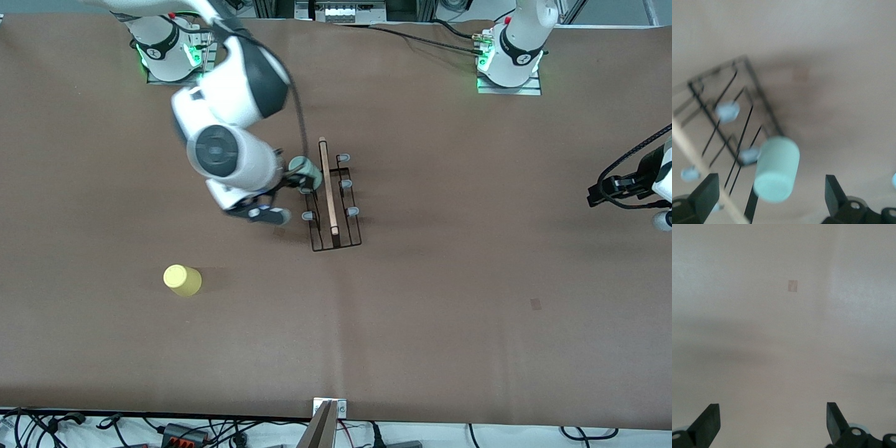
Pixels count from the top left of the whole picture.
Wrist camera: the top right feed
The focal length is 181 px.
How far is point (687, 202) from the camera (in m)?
0.110
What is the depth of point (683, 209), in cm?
10.2
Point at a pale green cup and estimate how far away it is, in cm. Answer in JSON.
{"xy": [776, 169], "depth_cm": 26.2}
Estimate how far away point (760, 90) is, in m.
0.359
